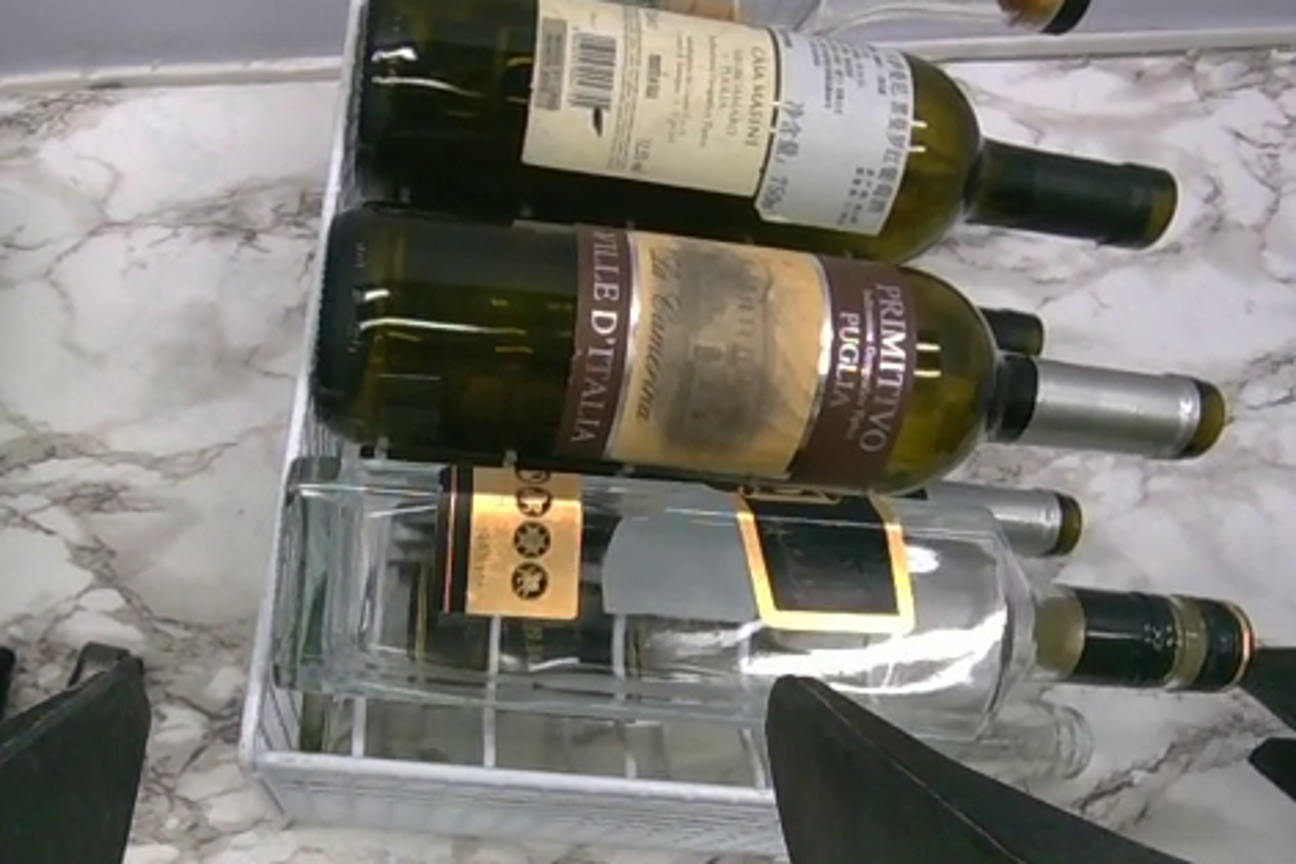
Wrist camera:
Q1. What distance separates the white label at x=840, y=149 from the brown label at x=865, y=397? Give it in centimeters. Round it. Return JSON.
A1. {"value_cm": 9}

Q2. To grasp the white label at x=840, y=149, what opening width is needed? Give it in centimeters. Round it. Return JSON.
A2. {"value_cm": 4}

Q3. depth of the brown label at x=865, y=397
Give it in centimeters. Round it. Return JSON.
A3. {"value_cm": 31}

